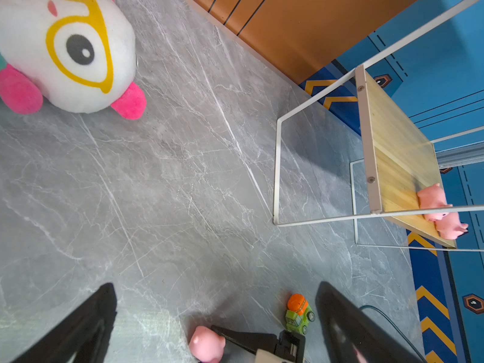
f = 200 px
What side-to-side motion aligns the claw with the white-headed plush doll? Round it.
left 0.15 m

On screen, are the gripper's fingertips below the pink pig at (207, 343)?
no

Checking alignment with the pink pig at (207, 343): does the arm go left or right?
left

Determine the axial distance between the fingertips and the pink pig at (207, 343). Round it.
around 0.06 m

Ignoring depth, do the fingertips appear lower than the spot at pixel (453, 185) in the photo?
yes

